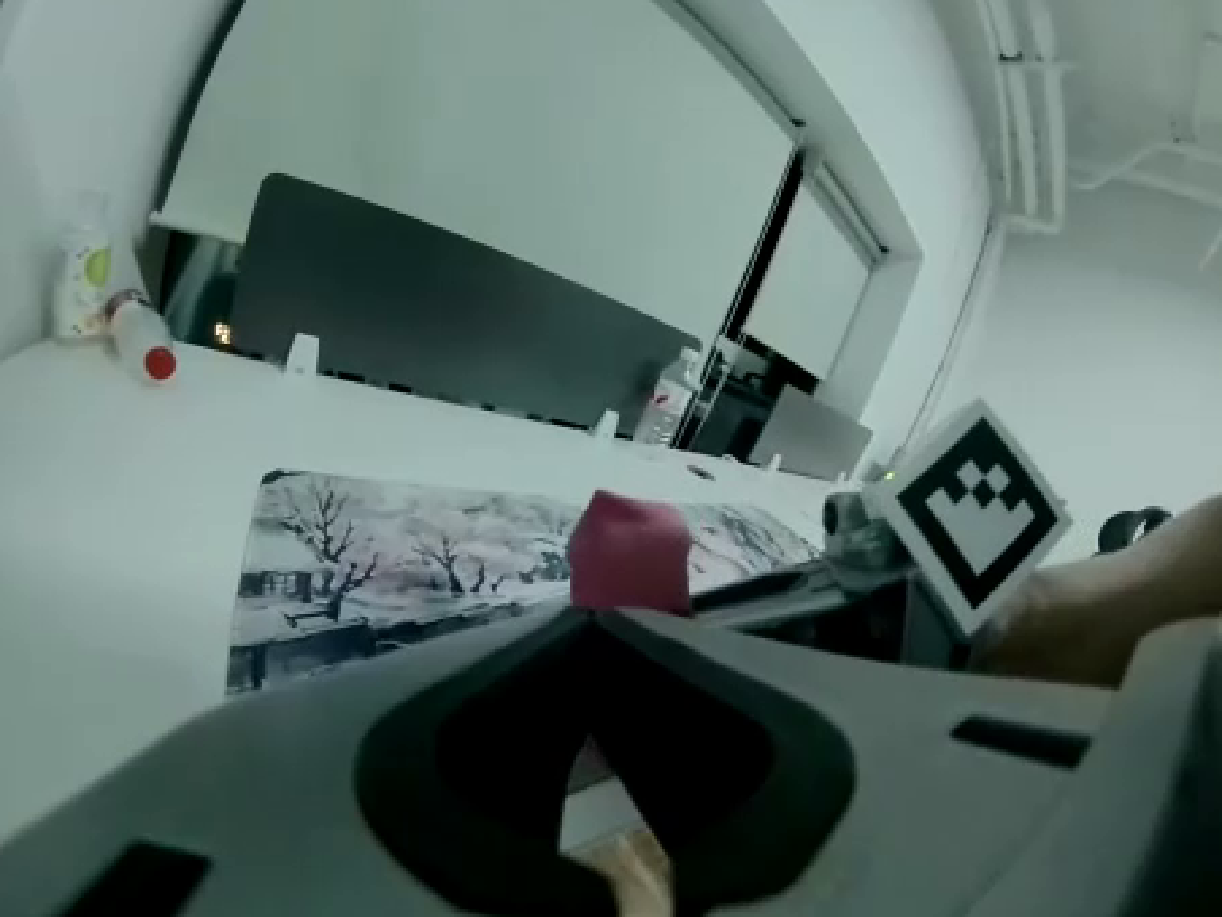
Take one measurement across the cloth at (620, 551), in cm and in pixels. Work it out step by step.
Real size ≈ 5.9 cm
Endpoints: (568, 548), (687, 555)
Size in the image = √((687 − 568)² + (555 − 548)²) = 119 px
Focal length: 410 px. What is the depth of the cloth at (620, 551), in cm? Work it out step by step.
Distance from the camera = focal length × real size / size in the image = 410 × 5.9 / 119 = 20.3 cm
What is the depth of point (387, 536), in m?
0.300
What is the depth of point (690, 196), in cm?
91.6
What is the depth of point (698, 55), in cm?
76.9
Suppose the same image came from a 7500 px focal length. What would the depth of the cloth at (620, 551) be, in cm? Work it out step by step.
Distance from the camera = focal length × real size / size in the image = 7500 × 5.9 / 119 = 371.8 cm
